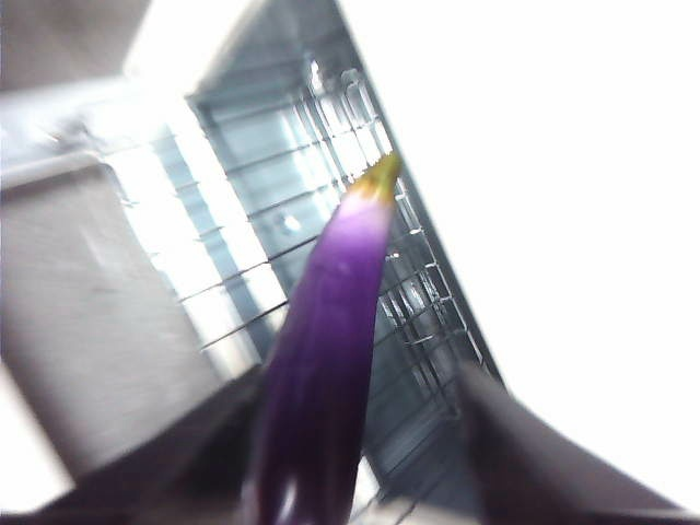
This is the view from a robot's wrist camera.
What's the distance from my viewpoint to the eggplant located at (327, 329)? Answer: 12.8 cm
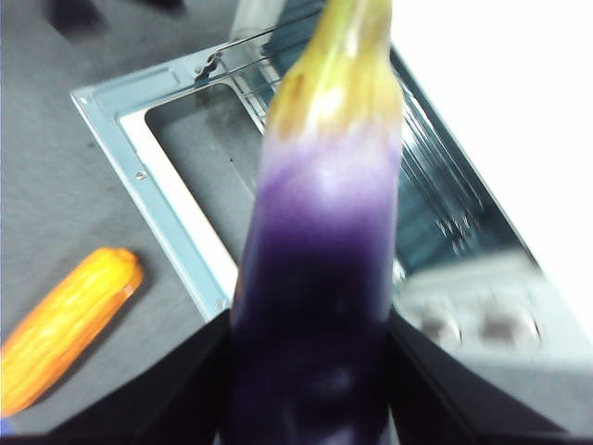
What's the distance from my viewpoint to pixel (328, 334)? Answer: 8.5 cm
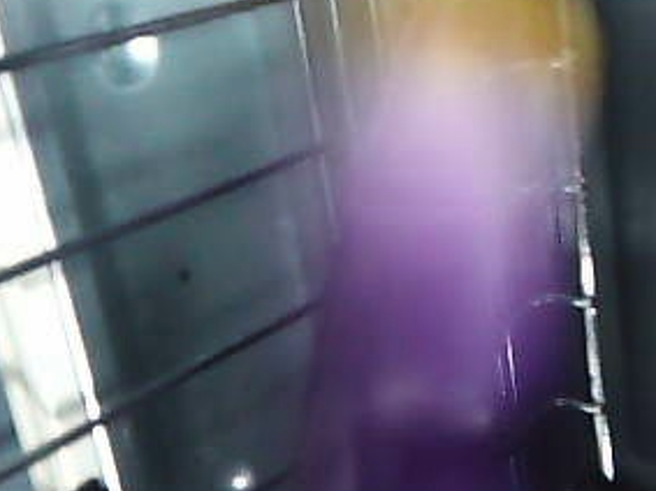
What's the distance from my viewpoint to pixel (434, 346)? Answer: 16.0 cm
